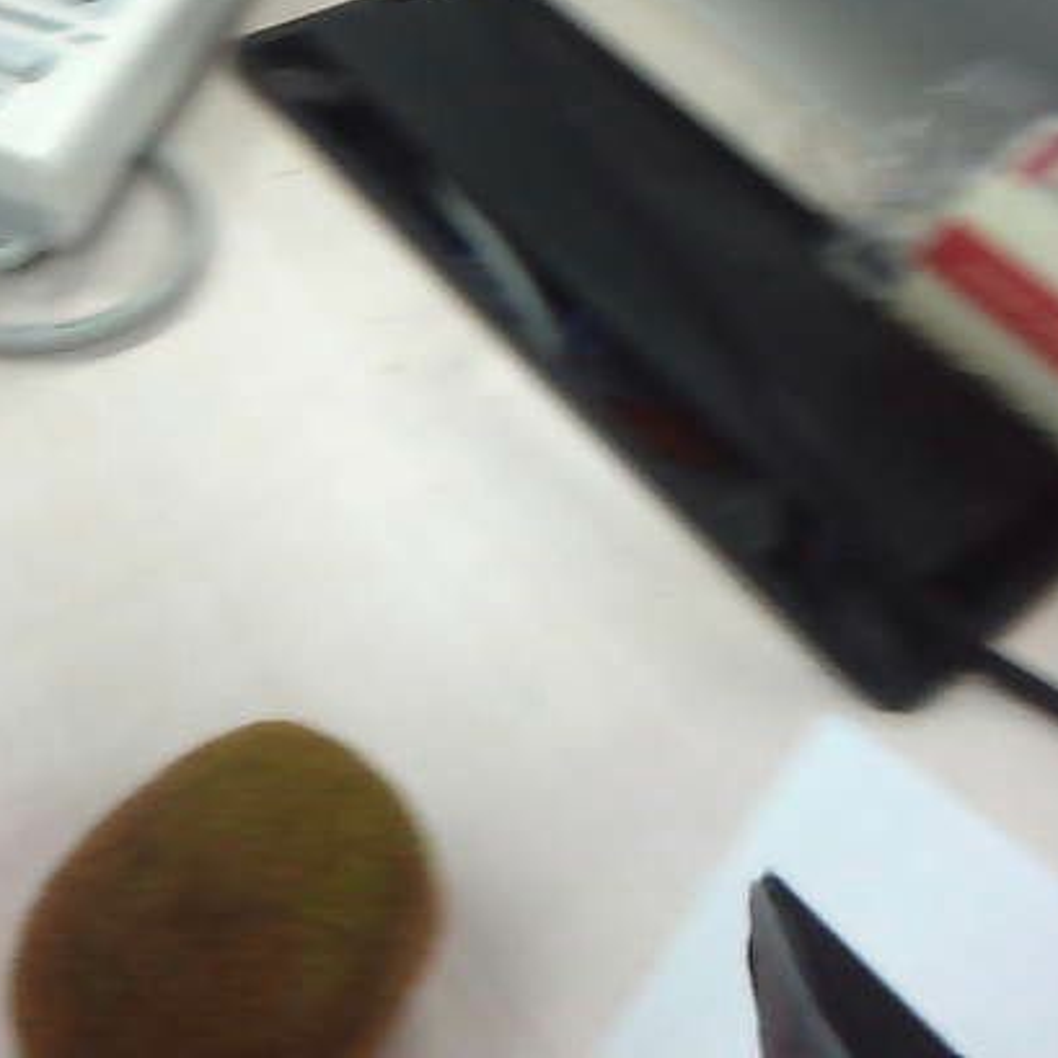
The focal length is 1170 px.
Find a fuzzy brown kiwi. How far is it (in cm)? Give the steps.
Location: (244, 914)
Opposite edges: (45, 889), (433, 889)
Size in the image = 433 - 45 = 388 px
Real size ~ 6.2 cm
Distance = focal length * real size / size in the image = 1170 * 6.2 / 388 = 18.7 cm
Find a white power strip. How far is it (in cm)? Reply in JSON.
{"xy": [14, 99], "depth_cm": 28.2}
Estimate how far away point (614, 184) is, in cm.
33.2
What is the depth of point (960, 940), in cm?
22.7
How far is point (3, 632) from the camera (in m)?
0.25
